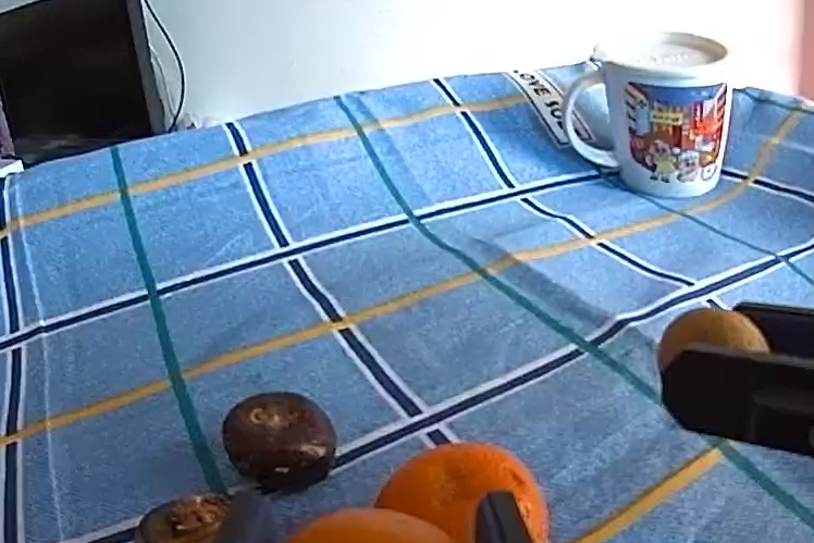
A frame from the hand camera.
Input: To pick up the dark fruit located at [280, 440], how wide is it across? Tell me briefly.
Output: Probably around 37 mm.
Input: Compare the depth of the smaller orange located at [443, 483] and the printed mug; which is closer to the camera? Tell me briefly.
Output: The smaller orange, it seems.
Input: In three-dimensional space, how far apart are the printed mug located at [666, 86] and the smaller orange located at [443, 483]? Tell me briefly.
Output: About 312 mm apart.
